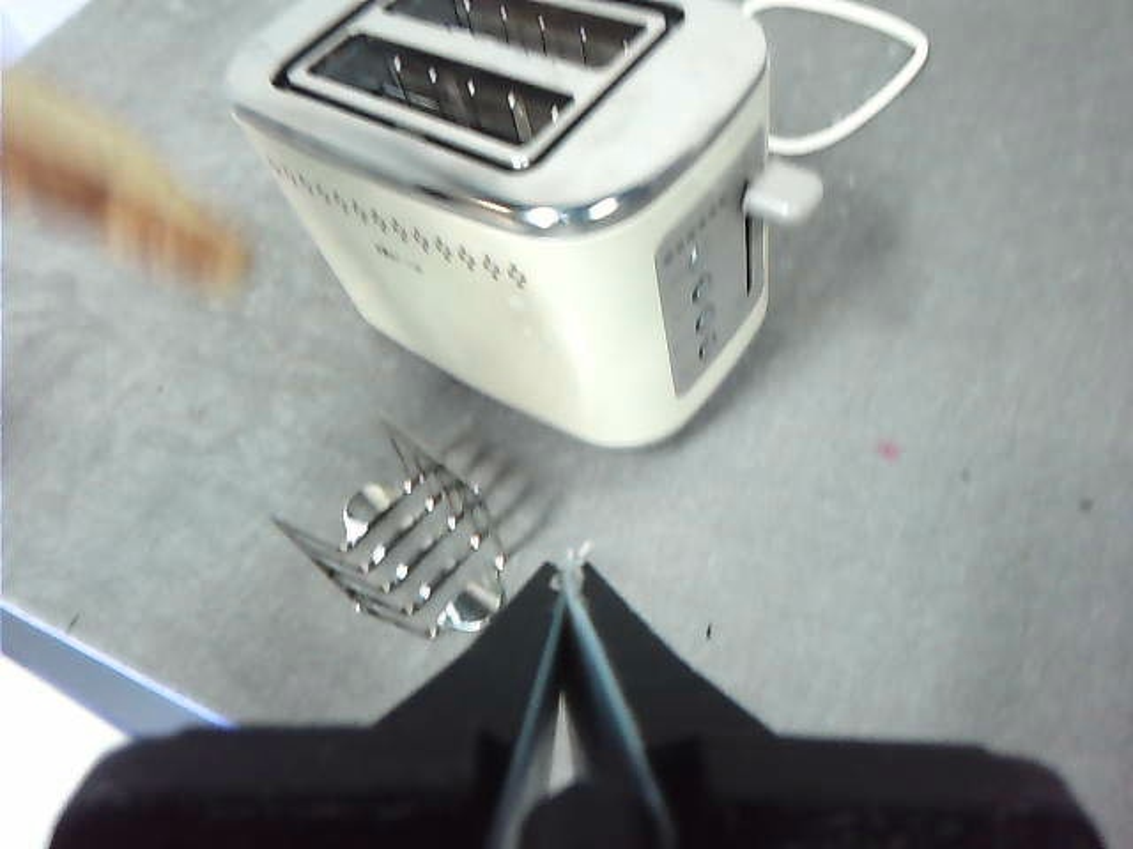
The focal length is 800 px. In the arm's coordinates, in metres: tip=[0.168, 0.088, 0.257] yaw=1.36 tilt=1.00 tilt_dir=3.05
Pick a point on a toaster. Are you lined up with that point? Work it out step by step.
Toaster: at (537, 186)
Where the gripper would land, going straight down: (682, 829)
Gap right in the image ≈ -0.027 m
Gap up in the image ≈ 0.188 m
Image right, in the arm's axes = (cos(yaw), sin(yaw)) = (cos(1.36), sin(1.36)) = (0.209, 0.978)
Image up, in the arm's axes = (-sin(yaw), cos(yaw)) = (-0.978, 0.209)
Move = gap right × image right + gap up × image up = -0.027 × (0.209, 0.978) + 0.188 × (-0.978, 0.209) = (-0.190, 0.013) m
Goal = tip + move = (0.168, 0.088) + (-0.190, 0.013) = (-0.022, 0.101) m
Distance to move = √((-0.190)² + 0.013²) = 0.190 m
Lined up (within 0.02 m)? 0.190 ≥ 0.02, so no
